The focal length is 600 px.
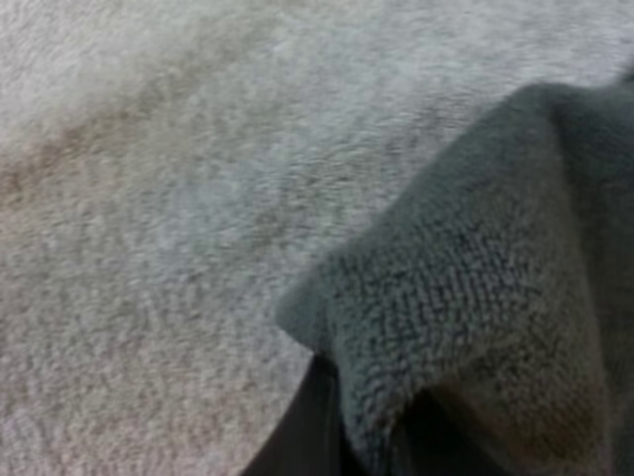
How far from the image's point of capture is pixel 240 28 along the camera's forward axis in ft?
0.573

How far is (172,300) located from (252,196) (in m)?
0.035

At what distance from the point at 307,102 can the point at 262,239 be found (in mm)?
42

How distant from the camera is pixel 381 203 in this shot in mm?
169

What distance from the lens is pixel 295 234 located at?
0.165 m

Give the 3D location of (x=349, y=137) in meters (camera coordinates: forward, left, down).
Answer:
(0.171, -0.005, -0.031)

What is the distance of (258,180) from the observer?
168mm

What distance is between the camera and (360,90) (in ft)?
0.572

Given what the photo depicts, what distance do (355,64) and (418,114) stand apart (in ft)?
0.077

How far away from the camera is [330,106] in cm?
17.3

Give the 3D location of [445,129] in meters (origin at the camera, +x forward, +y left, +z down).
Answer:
(0.176, -0.033, -0.034)

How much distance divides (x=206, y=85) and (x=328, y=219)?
0.052 m

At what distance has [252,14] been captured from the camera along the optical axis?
175 millimetres

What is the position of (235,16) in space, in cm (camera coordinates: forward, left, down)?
(17.5, 2.7, -6.7)

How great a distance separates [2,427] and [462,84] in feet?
0.516

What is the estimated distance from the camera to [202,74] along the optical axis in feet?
0.564

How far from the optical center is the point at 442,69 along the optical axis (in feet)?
0.585

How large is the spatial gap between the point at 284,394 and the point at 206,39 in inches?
4.01
